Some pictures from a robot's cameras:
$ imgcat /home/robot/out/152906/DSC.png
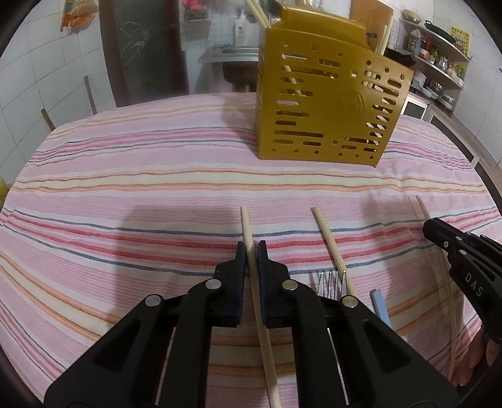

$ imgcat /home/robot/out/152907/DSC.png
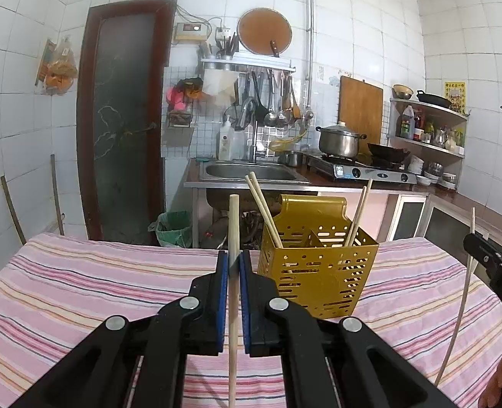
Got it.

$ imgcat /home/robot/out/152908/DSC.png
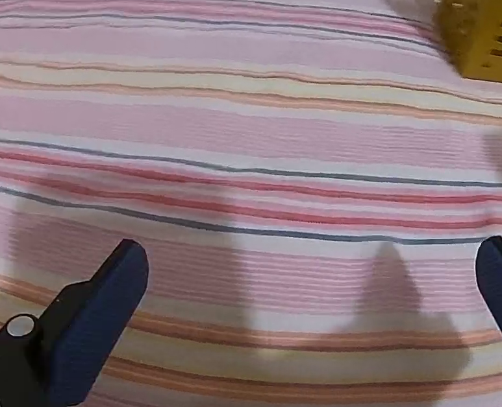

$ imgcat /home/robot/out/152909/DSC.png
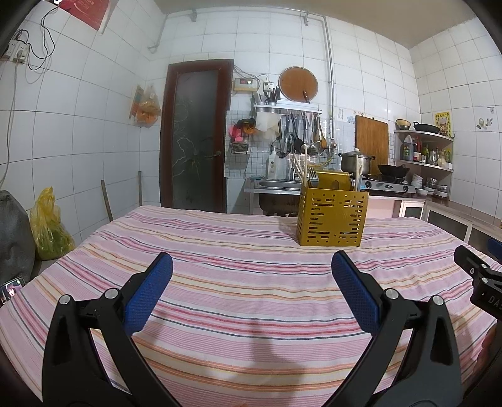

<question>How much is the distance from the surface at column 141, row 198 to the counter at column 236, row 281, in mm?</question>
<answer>1800</answer>
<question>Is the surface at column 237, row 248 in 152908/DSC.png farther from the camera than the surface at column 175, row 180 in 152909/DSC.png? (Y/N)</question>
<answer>N</answer>
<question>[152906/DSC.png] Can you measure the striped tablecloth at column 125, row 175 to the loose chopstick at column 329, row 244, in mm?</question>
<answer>200</answer>
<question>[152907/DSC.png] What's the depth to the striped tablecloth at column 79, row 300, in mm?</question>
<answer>265</answer>
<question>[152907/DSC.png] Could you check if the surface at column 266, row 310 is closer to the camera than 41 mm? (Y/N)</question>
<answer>N</answer>
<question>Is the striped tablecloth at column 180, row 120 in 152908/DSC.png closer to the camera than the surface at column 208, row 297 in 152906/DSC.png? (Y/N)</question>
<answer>N</answer>
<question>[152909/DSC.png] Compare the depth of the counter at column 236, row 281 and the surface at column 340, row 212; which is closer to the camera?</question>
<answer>counter at column 236, row 281</answer>
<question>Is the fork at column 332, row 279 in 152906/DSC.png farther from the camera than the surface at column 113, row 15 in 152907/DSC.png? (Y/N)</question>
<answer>N</answer>
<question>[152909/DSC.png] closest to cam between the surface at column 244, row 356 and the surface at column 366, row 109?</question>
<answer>surface at column 244, row 356</answer>
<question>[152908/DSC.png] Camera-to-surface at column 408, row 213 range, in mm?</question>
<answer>162</answer>
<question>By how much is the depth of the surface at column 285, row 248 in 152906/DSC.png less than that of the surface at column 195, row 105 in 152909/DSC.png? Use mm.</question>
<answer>1451</answer>
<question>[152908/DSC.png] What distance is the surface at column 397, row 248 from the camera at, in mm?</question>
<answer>154</answer>
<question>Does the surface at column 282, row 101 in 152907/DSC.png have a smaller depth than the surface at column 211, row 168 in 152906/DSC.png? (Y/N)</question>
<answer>N</answer>
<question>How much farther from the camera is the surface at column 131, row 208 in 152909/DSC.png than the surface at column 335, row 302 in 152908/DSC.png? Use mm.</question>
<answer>1420</answer>
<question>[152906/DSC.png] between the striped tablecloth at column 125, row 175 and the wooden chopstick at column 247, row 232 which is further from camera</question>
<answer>striped tablecloth</answer>
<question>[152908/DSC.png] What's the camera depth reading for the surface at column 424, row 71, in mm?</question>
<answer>214</answer>
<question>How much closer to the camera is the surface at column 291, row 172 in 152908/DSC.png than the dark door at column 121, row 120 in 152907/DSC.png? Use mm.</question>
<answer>1144</answer>
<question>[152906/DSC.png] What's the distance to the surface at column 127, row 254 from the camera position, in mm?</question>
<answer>120</answer>
